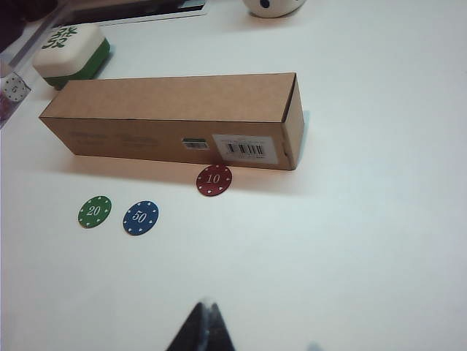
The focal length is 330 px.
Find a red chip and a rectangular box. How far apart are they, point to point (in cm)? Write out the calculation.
Red chip: at (213, 180), depth ~ 34.7 cm
Rectangular box: at (168, 110), depth ~ 32.8 cm
Offset in the image plane ~ 8.2 cm
Depth offset = 34.7 - 32.8 = 1.9 cm
Total distance = sqrt(offset in the image plane**2 + depth offset**2) = sqrt(8.2**2 + 1.9**2) = 8.4 cm
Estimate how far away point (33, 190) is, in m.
0.417
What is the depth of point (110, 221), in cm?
35.3
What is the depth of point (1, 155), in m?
0.480
